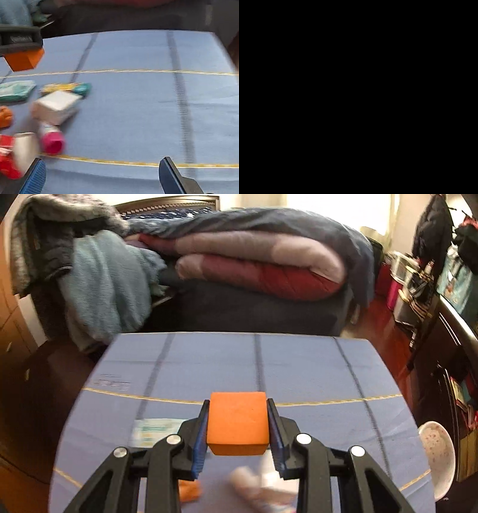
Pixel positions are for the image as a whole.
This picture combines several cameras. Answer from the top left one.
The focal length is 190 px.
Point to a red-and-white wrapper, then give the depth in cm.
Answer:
(6, 154), 16.1 cm

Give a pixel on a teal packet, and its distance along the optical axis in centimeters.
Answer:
(12,91), 28.2 centimeters

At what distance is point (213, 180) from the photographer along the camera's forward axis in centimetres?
16.0

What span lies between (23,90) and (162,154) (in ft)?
0.768

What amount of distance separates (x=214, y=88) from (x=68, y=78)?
230mm

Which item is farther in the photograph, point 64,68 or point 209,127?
point 64,68

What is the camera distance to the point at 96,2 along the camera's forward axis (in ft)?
1.917

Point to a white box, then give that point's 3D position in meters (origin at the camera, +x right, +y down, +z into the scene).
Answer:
[57, 106], at (-0.071, 0.011, 0.211)

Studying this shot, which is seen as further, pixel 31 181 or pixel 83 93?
pixel 83 93

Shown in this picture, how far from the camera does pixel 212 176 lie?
16.3cm

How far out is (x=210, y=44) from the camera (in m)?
0.345

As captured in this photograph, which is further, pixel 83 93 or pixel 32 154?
pixel 83 93

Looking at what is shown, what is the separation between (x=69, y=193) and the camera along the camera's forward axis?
168 millimetres

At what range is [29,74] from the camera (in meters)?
0.336

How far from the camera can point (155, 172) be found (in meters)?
0.177

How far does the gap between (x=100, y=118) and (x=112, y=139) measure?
0.117 feet

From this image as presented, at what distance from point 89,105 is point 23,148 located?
111 millimetres

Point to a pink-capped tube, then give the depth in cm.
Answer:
[51, 139], 19.3 cm

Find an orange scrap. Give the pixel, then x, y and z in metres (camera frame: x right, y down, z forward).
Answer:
(0,118), at (-0.171, 0.029, 0.234)

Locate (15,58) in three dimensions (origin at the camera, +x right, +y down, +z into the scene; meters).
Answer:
(-0.118, -0.046, 0.191)

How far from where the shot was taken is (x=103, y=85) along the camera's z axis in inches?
11.09

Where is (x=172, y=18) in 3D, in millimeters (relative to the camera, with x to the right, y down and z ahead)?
(143, -208, 461)
